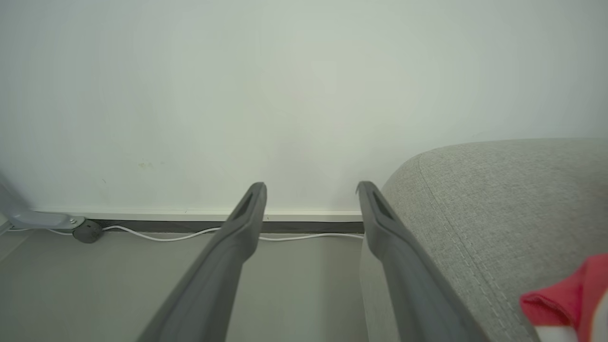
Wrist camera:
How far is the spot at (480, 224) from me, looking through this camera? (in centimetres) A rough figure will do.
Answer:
17cm.
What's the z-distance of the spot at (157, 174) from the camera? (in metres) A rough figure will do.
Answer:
0.48m.
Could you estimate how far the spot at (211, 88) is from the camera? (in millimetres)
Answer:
378mm.
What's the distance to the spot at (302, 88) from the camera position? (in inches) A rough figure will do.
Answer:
15in.
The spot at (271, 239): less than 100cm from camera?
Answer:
Yes.
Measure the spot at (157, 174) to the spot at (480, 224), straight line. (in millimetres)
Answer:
533mm.
